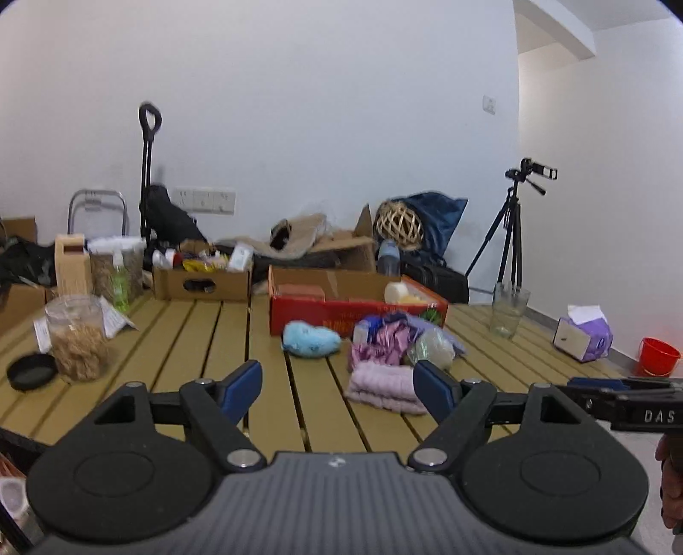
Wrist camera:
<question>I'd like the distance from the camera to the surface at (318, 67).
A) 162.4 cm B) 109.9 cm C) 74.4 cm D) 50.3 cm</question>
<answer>B)</answer>
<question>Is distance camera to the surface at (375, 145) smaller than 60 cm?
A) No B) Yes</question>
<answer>A)</answer>
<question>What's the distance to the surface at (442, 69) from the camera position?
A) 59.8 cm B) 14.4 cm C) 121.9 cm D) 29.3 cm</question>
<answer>C)</answer>
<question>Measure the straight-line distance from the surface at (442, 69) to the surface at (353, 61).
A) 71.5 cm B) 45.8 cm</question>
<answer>B)</answer>
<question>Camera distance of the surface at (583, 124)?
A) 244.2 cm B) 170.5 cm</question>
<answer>B)</answer>
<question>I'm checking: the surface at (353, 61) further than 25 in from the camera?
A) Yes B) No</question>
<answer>A)</answer>
